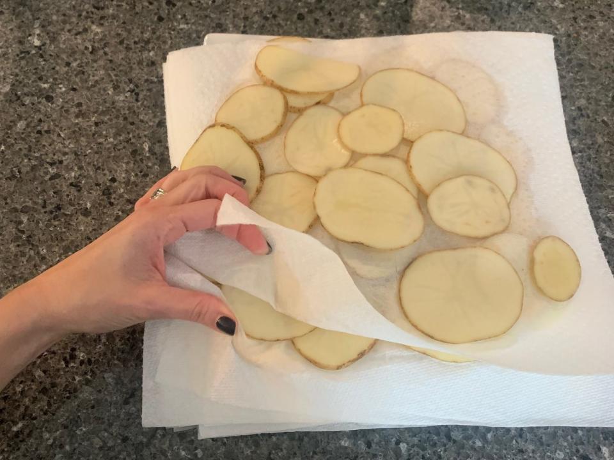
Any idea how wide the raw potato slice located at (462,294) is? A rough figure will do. 6 centimetres
